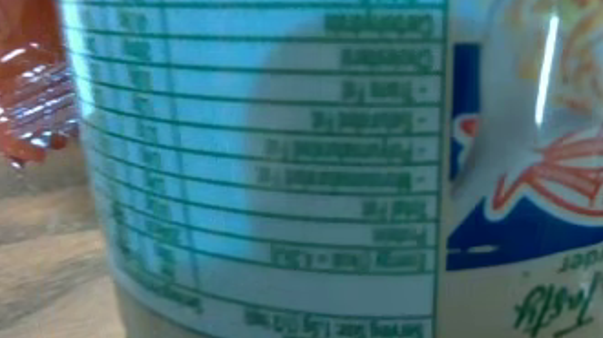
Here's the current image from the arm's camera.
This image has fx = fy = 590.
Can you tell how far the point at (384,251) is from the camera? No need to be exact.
2 in

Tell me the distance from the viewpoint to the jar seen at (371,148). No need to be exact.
2 in

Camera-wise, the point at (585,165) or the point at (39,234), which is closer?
The point at (585,165)

